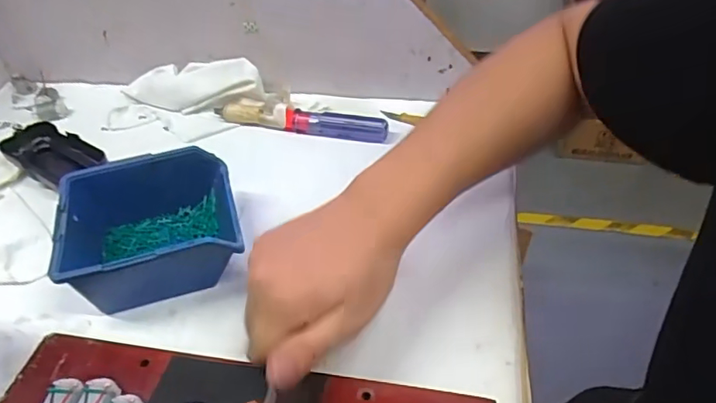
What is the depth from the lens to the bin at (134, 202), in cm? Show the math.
Edges: (48, 270), (240, 225)
Real size across the line of sight ≈ 15.1 cm
Size in pixels = √((240 − 48)² + (270 − 225)²) = 197 px
Focal length ≈ 540 px
Depth = focal length × real size / size in pixels = 540 × 15.1 / 197 = 41.4 cm
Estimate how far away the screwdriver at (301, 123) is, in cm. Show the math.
Edges: (217, 109), (388, 134)
Real size across the line of sight ≈ 17.6 cm
Size in pixels = √((388 − 217)² + (134 − 109)²) = 173 px
Depth = focal length × real size / size in pixels = 540 × 17.6 / 173 = 54.9 cm
